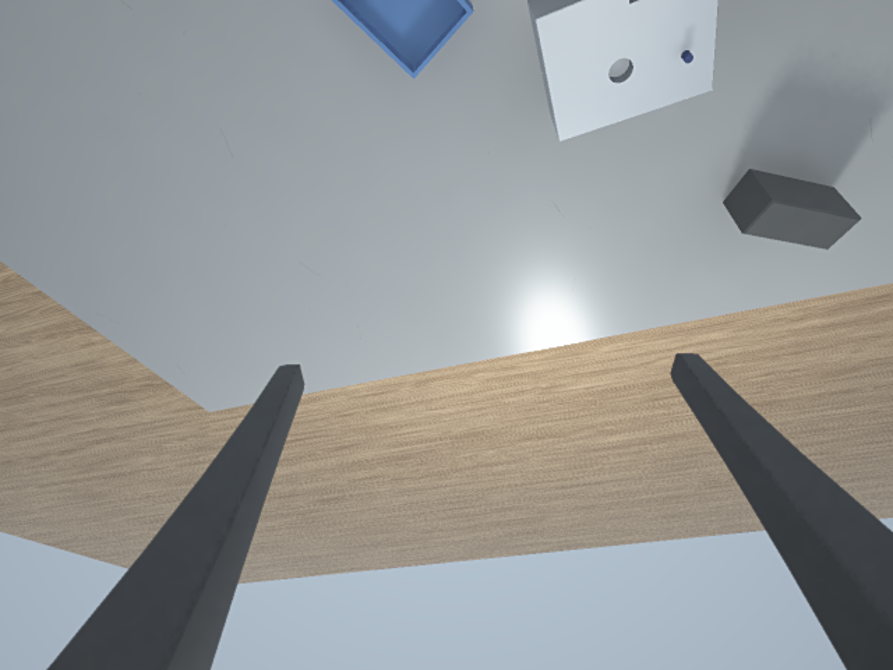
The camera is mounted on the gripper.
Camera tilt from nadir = 51°
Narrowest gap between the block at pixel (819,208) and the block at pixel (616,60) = 11.9 cm
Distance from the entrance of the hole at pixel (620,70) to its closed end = 0.9 cm
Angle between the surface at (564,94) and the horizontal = 0°
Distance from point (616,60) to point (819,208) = 23.0 cm
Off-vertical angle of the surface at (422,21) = 90°
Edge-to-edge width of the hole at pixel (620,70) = 1.5 cm
